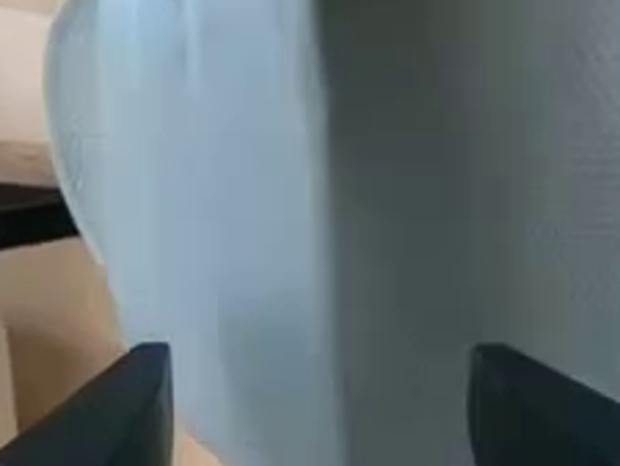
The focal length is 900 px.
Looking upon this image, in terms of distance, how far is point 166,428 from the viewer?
9.7 centimetres

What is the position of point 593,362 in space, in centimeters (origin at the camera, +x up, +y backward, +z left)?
(-1.6, -11.2, -3.4)

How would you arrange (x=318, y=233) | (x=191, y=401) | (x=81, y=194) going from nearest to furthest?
(x=318, y=233) < (x=191, y=401) < (x=81, y=194)

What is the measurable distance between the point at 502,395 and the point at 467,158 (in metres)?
0.033

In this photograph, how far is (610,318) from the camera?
0.360 ft

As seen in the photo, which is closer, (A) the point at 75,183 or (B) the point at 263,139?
(B) the point at 263,139

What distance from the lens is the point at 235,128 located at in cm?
11.1

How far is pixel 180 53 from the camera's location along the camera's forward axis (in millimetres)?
119

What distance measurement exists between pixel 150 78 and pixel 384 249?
4.4 centimetres

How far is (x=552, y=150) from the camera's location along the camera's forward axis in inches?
4.36

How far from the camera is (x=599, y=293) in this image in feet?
0.359

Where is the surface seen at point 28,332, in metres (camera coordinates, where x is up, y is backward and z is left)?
(-0.033, -0.296, 0.095)

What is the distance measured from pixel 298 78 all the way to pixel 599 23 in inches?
1.47

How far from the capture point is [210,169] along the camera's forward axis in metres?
0.118

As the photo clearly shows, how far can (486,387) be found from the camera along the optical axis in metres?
0.098

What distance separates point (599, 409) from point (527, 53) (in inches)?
1.81

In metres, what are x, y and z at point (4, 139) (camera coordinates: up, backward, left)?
(0.031, -0.291, 0.101)

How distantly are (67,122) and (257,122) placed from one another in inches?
3.58

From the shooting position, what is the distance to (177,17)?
119 millimetres

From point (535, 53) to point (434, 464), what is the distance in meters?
0.052

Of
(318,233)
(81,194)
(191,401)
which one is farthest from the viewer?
(81,194)

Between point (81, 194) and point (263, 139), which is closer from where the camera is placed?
point (263, 139)

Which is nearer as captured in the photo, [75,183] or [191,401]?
[191,401]
